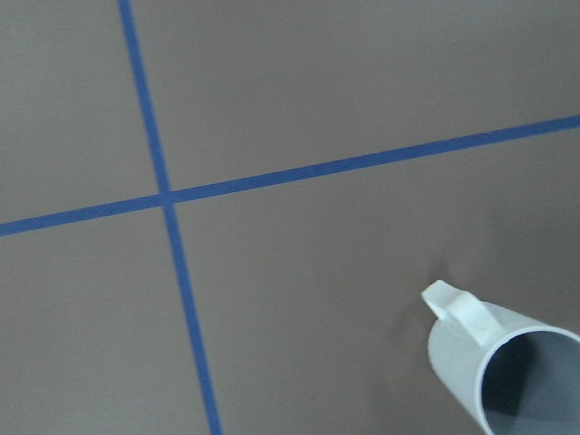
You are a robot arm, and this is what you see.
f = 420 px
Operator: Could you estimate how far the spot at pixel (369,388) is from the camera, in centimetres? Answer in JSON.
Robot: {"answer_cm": 35.9}
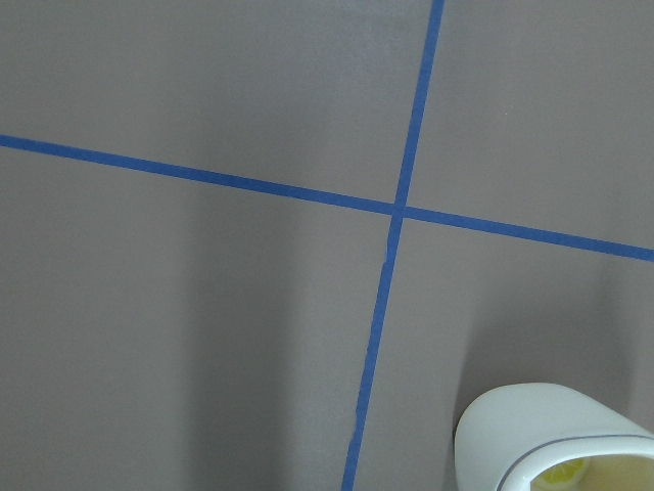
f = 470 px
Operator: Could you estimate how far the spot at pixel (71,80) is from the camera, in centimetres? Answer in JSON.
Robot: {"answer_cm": 41.3}
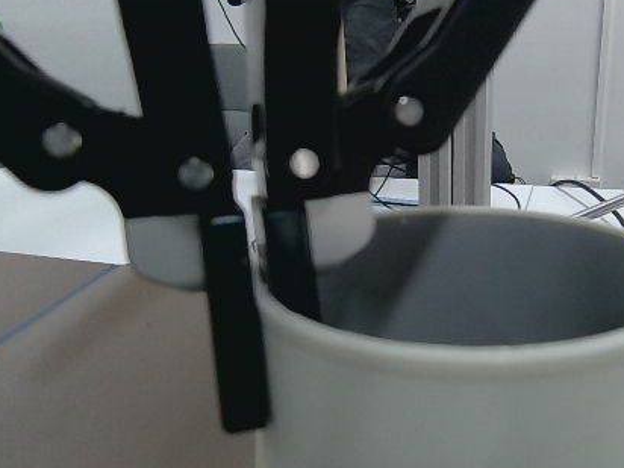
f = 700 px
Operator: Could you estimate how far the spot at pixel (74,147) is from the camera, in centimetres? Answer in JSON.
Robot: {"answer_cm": 11.2}
